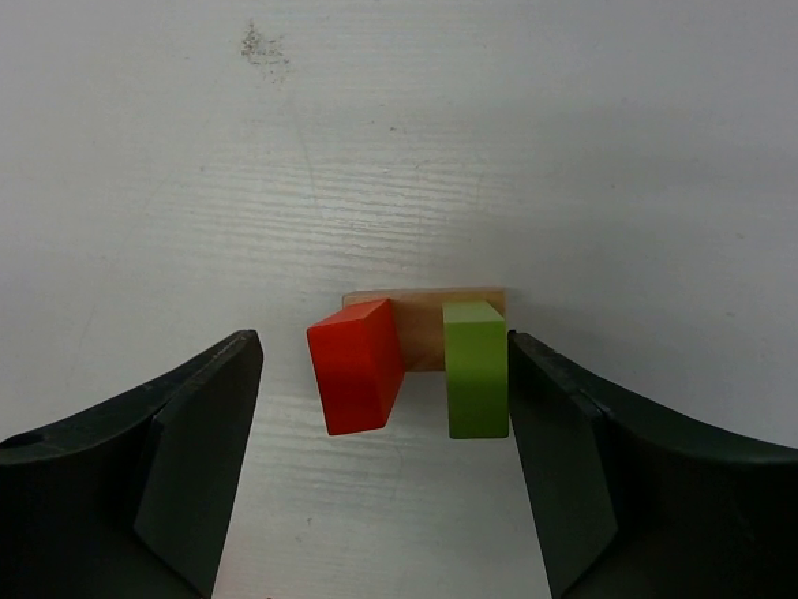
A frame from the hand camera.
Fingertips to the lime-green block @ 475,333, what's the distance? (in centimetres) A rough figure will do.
Approx. 4 cm.
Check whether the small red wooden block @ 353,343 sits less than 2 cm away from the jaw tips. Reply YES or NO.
NO.
